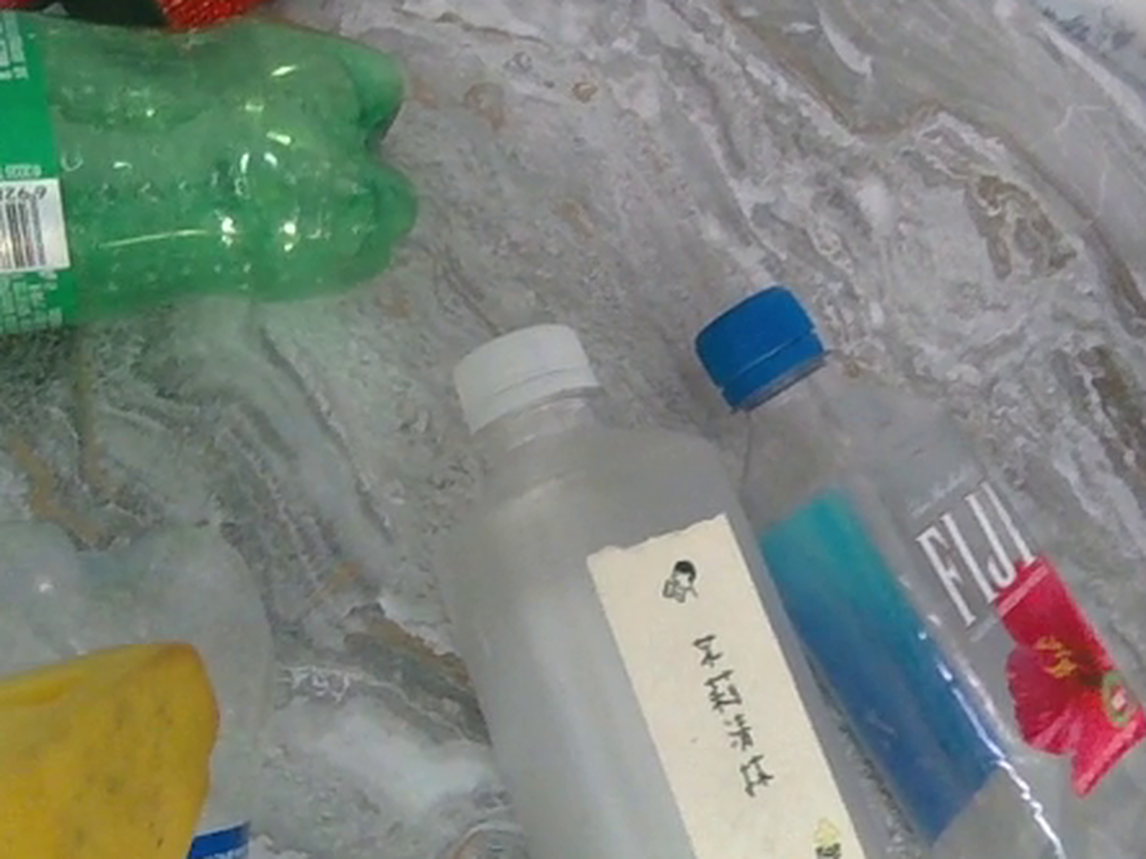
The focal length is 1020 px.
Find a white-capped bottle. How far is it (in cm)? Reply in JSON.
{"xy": [684, 798], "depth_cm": 17.9}
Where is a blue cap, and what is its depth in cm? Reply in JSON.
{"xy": [759, 345], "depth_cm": 25.5}
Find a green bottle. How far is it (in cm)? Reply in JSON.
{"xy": [63, 172], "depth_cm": 17.7}
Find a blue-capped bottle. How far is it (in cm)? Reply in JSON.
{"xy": [1007, 733], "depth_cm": 22.6}
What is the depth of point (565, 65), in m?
0.319
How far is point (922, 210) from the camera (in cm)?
37.0
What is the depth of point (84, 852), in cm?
7.7
